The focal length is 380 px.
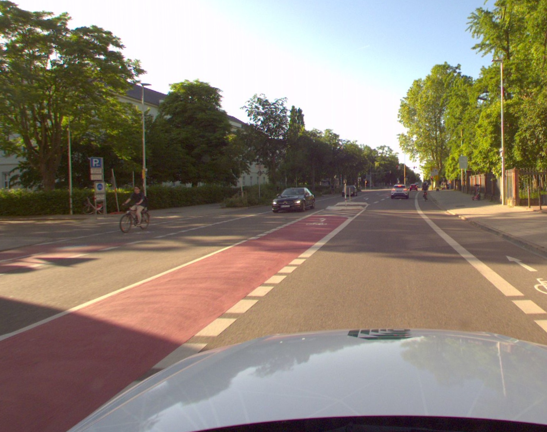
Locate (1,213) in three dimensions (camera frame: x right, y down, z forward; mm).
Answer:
(-17276, -362, 31311)

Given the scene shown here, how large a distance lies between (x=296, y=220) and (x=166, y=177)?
24.9 m

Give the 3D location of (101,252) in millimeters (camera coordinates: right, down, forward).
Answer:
(-3955, 815, 10876)

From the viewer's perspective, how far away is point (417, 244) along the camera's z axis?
8899mm

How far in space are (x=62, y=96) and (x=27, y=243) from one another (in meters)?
15.7

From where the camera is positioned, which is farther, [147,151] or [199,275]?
[147,151]

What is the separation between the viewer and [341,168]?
66.7m

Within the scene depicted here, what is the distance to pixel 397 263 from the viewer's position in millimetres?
6877

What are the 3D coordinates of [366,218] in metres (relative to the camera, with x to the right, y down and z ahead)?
(4.02, 0.16, 15.99)

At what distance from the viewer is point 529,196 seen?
1782 centimetres

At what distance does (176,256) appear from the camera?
9025 millimetres

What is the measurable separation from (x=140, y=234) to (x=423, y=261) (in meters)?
10.4

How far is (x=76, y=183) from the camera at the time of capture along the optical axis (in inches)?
1421

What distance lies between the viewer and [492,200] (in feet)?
78.1

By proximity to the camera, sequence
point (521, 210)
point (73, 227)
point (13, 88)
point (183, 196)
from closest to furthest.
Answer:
point (521, 210)
point (73, 227)
point (13, 88)
point (183, 196)

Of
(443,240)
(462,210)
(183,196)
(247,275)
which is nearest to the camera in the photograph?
(247,275)

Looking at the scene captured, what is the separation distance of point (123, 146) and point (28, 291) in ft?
81.9

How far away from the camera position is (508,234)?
9.15 meters

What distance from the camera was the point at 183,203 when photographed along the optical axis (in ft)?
111

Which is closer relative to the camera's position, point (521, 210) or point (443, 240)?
point (443, 240)

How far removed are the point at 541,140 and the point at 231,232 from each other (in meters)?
17.0

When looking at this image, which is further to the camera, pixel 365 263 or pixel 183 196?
pixel 183 196

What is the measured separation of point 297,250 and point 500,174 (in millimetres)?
17742
